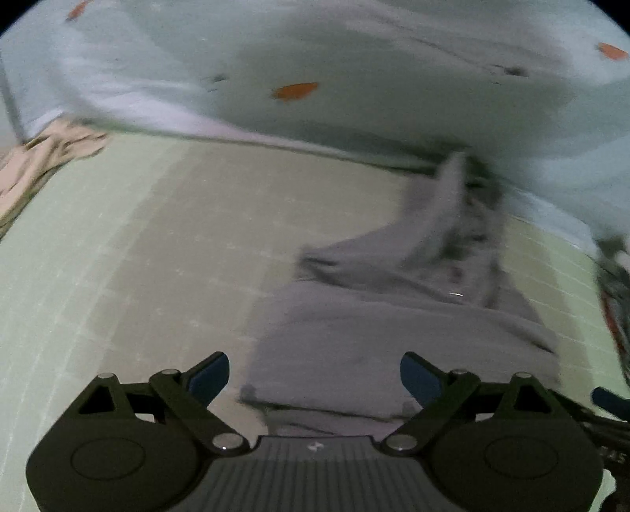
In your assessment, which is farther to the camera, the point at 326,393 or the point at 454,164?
the point at 454,164

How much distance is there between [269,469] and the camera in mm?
49

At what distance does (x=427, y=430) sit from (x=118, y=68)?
1.949 feet

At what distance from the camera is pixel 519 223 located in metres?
0.405

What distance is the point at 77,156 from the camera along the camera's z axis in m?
0.354

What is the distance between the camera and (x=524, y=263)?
34.6 cm

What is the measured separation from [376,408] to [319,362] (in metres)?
0.056

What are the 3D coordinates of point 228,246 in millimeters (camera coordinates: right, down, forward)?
(-84, -32, 290)

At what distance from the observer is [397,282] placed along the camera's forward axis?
25.8cm

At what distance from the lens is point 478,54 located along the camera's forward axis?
0.733ft

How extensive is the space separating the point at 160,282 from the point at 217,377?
0.180m

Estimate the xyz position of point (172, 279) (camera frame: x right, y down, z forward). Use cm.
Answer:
(-13.2, 0.2, 25.8)

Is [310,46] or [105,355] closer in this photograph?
[105,355]

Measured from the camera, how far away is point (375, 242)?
28.2cm

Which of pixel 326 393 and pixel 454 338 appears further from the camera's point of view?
pixel 454 338

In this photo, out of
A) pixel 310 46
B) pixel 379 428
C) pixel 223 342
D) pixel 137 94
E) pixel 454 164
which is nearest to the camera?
pixel 379 428

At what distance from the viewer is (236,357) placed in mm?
224

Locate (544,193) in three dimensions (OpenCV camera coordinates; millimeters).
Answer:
(424, -152, 385)

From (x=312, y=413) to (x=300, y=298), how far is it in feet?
0.312

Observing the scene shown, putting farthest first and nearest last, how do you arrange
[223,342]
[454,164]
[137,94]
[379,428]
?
[137,94], [454,164], [223,342], [379,428]

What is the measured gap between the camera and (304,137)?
39.9cm

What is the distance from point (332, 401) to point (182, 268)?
0.186 meters

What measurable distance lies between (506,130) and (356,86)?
0.717 feet
